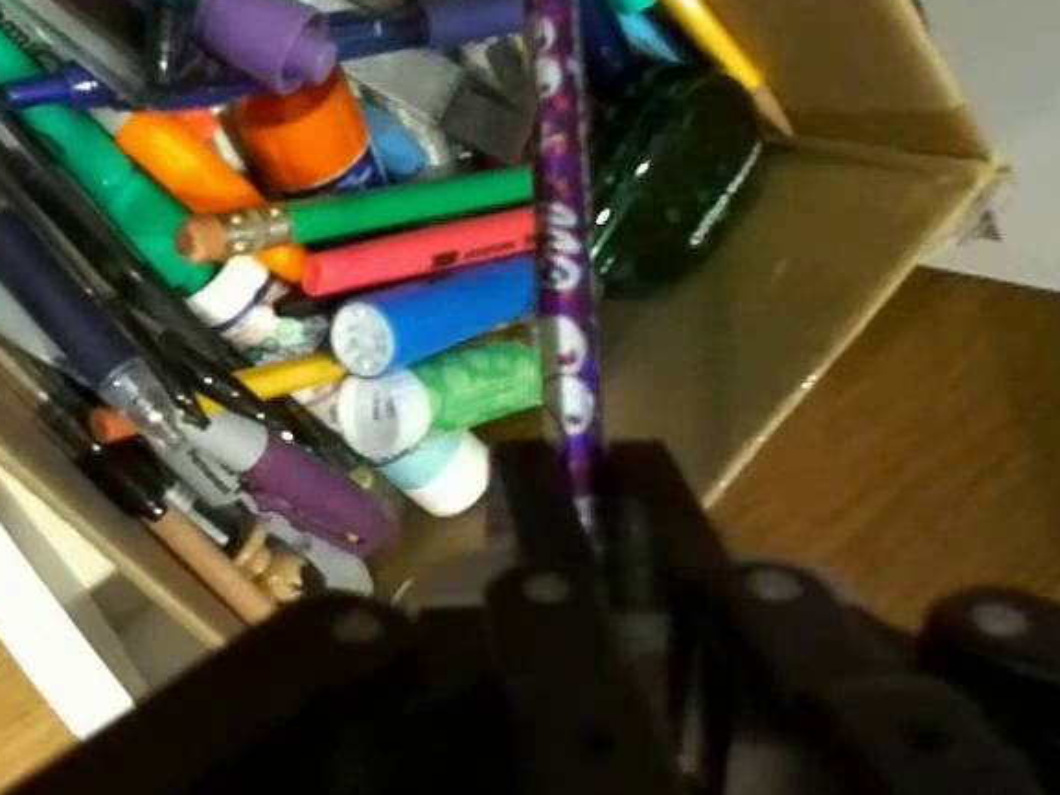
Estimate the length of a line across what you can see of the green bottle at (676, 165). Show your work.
Real span: about 5.5 cm
Opposite edges: (672, 284), (680, 69)
Span in pixels = sqrt((680 - 672)^2 + (284 - 69)^2) = 215 px
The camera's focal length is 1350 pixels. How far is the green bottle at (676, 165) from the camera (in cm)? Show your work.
Depth = focal length * real span / span in pixels = 1350 * 5.5 / 215 = 34.5 cm
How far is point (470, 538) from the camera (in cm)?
34.2
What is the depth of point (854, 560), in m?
1.12
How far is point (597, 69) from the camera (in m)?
0.34
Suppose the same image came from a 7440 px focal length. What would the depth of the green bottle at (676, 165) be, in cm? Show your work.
Depth = focal length * real span / span in pixels = 7440 * 5.5 / 215 = 190.3 cm
